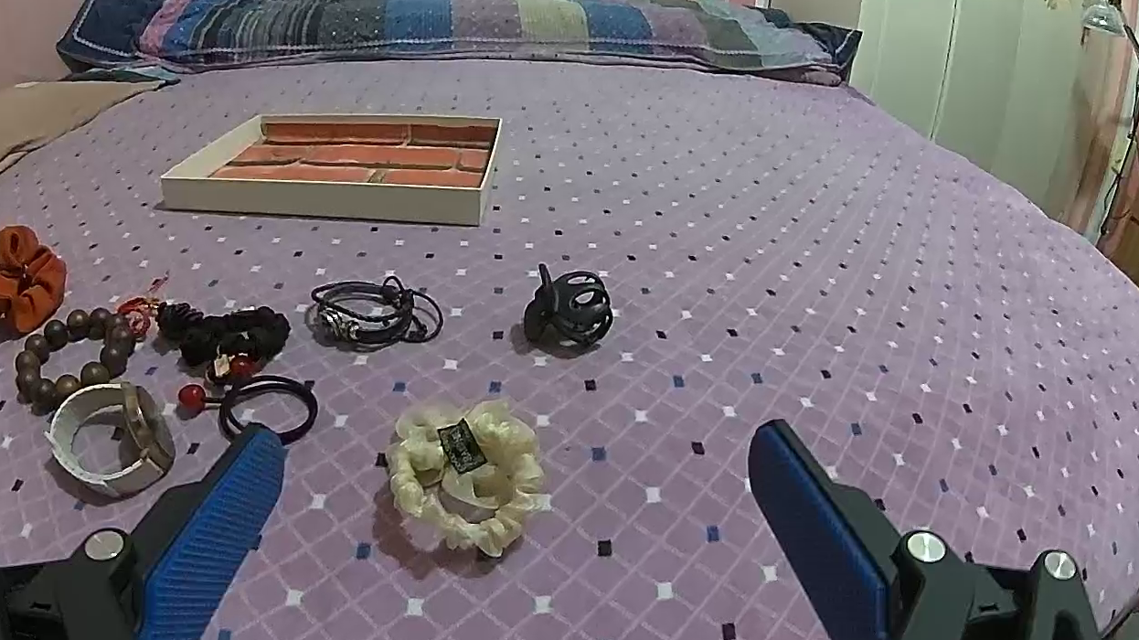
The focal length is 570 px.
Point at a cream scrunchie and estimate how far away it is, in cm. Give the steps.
Position in the image: (503, 489)
Edge pixels: (390, 488), (543, 474)
Size in the image = sqrt((543 - 390)^2 + (488 - 474)^2) = 154 px
True size: about 6.5 cm
Depth = focal length * true size / size in the image = 570 * 6.5 / 154 = 24.1 cm
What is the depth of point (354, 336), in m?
0.334
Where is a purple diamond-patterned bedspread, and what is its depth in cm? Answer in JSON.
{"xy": [803, 262], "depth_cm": 47.0}
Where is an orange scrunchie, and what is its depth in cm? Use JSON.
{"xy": [31, 292], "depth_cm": 31.7}
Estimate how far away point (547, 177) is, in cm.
61.5
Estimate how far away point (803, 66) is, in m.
1.357
